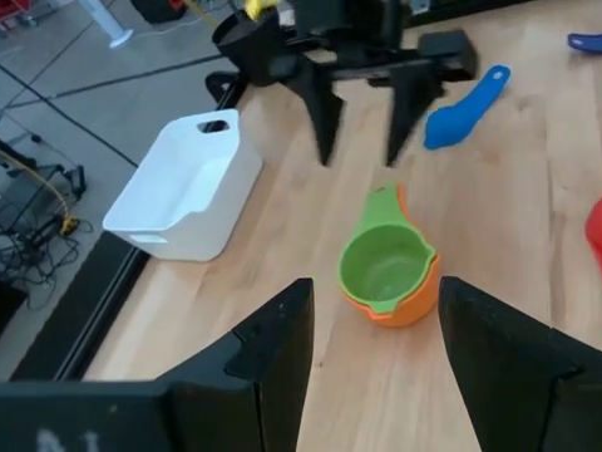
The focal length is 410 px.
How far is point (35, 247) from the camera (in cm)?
240.7
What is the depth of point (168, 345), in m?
0.447
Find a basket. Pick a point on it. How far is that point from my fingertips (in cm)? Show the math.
Where the fingertips would meet: at (378, 301), depth ≈ 11.0 cm
Basket: at (181, 188), depth ≈ 59.0 cm
Ahead = object depth - fingertip depth = 59.0 - 11.0 = 48.0 cm
Right of the fingertips ≈ -24.2 cm
Down from the fingertips ≈ -7.9 cm
Total distance = √(ahead² + right² + down²) = √(48.0² + (-24.2)² + (-7.9)²) = 54.3 cm
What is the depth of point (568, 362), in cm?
6.2
